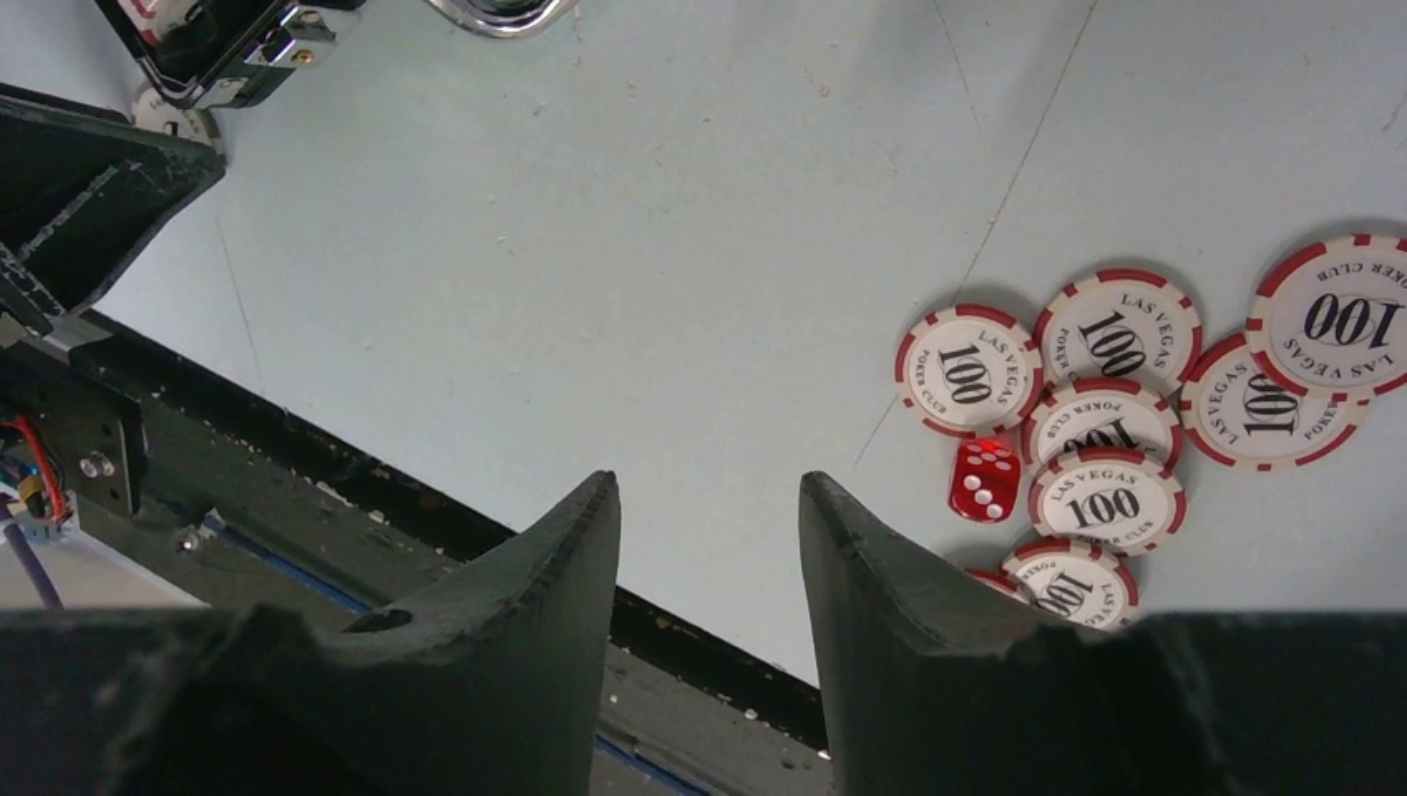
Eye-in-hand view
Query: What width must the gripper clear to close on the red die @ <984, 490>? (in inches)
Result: 0.7 in
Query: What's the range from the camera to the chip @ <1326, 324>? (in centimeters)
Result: 16.8 cm
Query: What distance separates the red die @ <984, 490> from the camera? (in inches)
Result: 7.9 in
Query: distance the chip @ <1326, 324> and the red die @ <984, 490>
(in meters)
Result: 0.088 m
